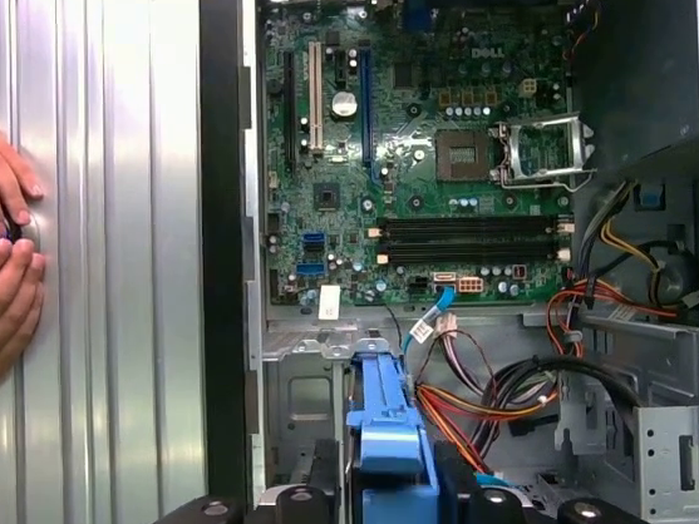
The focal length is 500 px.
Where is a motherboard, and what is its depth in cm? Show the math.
Position in the image: (390, 207)
Opposite edges: (416, 13), (419, 301)
Apparent size = √((419 - 416)² + (301 - 13)²) = 288 px
Actual size ≈ 23.1 cm
Depth = focal length × actual size / apparent size = 500 × 23.1 / 288 = 40.1 cm
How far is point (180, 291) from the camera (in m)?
0.42
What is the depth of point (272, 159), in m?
0.40
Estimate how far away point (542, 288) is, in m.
0.40
